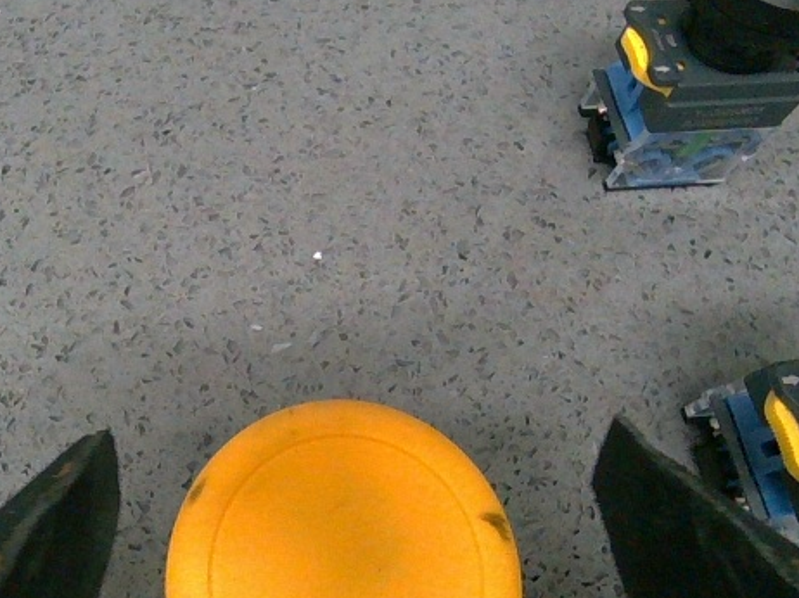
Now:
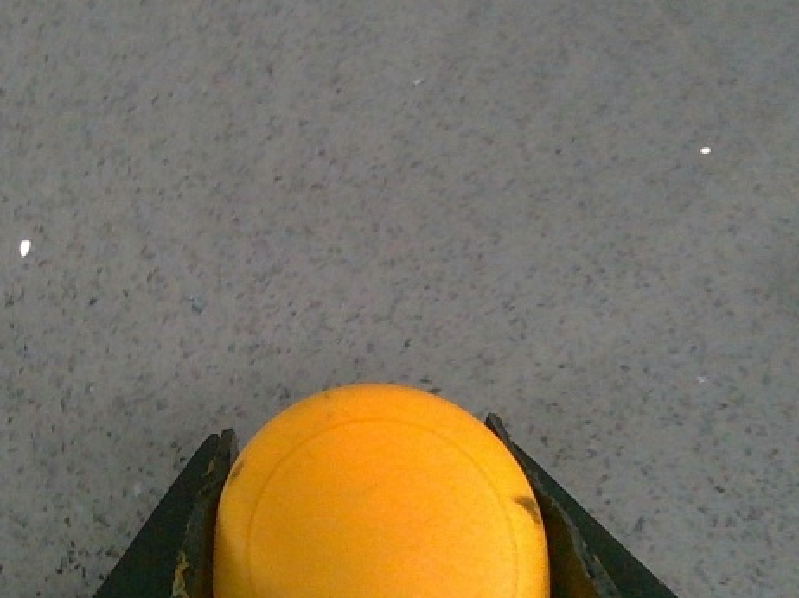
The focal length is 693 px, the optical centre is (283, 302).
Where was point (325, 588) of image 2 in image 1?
moved
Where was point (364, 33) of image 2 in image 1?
out of view
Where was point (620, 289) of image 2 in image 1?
out of view
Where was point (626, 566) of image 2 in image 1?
on the gripper
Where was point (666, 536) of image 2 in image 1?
out of view
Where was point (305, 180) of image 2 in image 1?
out of view
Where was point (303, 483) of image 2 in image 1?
moved
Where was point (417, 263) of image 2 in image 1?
out of view
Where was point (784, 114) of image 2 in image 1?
out of view
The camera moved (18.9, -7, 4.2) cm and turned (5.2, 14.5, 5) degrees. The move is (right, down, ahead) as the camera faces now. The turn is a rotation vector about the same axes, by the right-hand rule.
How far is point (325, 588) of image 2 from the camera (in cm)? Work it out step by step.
Same point in image 1: it moved, so can't triangulate
Depth by eye ≈ 7.1 cm
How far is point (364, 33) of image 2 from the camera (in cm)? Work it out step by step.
Same point in image 1: out of view, so can't triangulate
Depth by eye ≈ 30.6 cm
